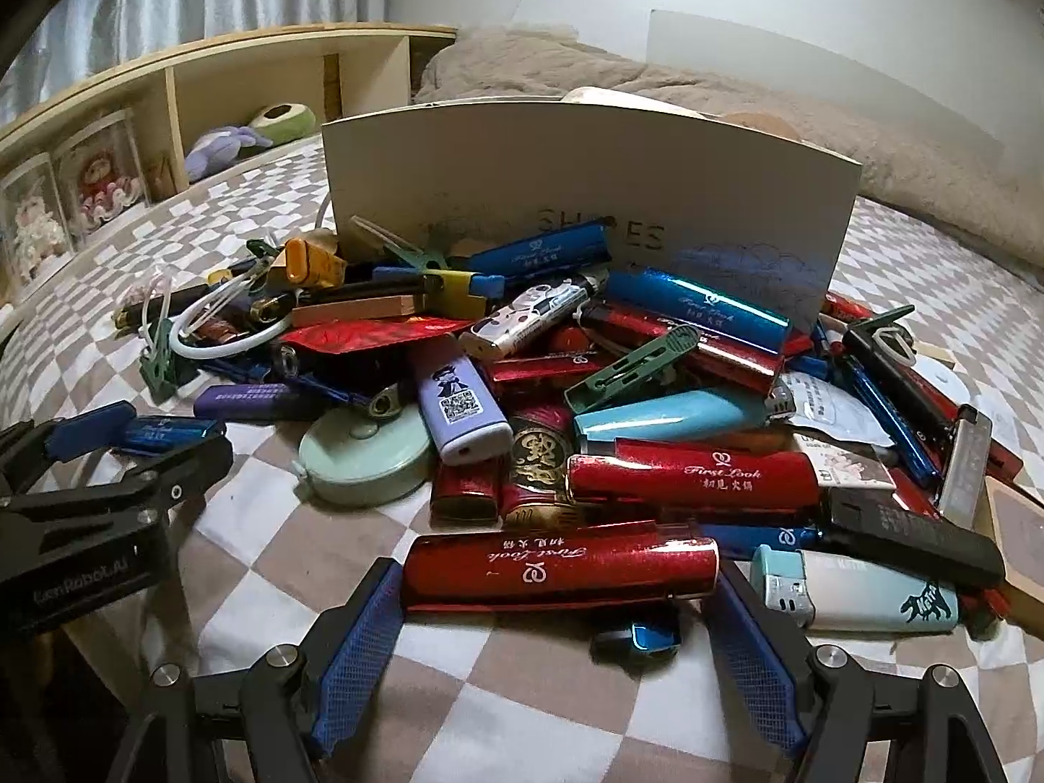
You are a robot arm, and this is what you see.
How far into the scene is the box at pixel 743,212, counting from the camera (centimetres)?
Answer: 17.6
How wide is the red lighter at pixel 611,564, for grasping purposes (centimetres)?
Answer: 1.9
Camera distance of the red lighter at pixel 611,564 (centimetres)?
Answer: 10.4
